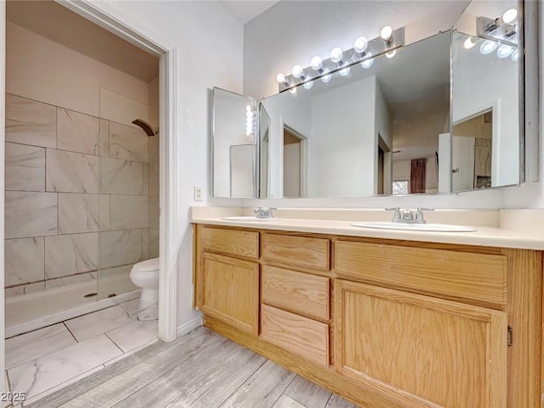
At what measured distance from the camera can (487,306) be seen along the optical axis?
706 millimetres

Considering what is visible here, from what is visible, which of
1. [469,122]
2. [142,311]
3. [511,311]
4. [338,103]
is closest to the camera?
[511,311]

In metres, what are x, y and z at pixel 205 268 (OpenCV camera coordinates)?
(-0.46, 0.45, 1.64)

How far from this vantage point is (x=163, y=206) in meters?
1.58

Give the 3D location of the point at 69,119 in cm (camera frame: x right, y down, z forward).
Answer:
(-197, -82, 232)

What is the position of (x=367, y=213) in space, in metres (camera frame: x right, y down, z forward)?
(0.59, 0.06, 1.43)

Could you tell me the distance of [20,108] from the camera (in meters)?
2.06

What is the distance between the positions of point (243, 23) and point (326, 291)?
7.72 feet

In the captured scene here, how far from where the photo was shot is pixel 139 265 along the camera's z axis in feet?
6.68

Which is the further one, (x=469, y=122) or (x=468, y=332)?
(x=469, y=122)

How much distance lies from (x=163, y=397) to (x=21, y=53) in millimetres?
2861

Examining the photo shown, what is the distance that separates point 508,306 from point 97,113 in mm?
3368

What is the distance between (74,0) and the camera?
1.15 m

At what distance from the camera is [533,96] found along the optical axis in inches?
32.2

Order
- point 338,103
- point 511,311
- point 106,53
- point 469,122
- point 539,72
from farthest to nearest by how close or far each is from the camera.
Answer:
point 106,53, point 338,103, point 469,122, point 539,72, point 511,311

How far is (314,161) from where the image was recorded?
1.70 meters

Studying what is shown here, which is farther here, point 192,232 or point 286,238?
point 192,232

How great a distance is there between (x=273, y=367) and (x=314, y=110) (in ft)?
5.49

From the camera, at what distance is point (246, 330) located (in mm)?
1359

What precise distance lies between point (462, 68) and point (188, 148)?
1663mm

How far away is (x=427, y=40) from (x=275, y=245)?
1386mm

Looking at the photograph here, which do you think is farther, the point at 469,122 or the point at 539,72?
the point at 469,122

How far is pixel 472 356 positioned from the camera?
2.43ft
